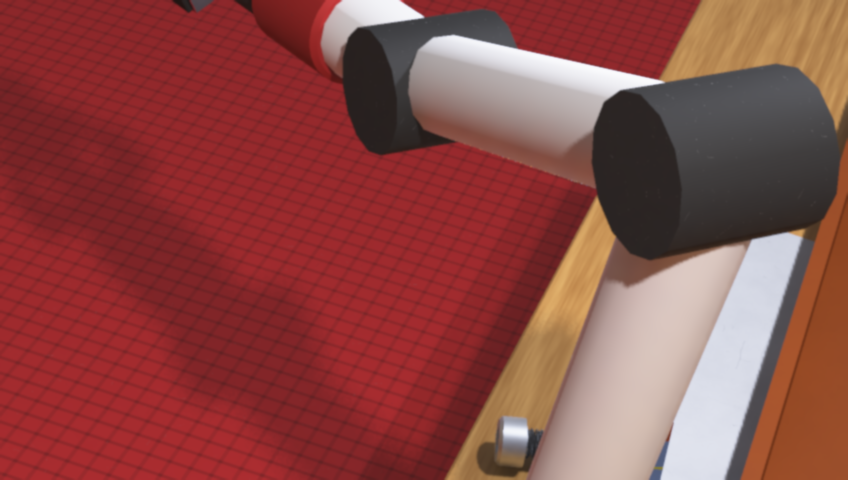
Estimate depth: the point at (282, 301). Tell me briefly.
Maybe 2.65 m.
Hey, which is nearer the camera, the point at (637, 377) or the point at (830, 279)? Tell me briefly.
Closer: the point at (637, 377)
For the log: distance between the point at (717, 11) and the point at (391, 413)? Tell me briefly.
Somewhere around 0.73 m.
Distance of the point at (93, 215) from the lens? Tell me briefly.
Somewhere near 2.74 m.
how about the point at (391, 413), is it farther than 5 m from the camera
no
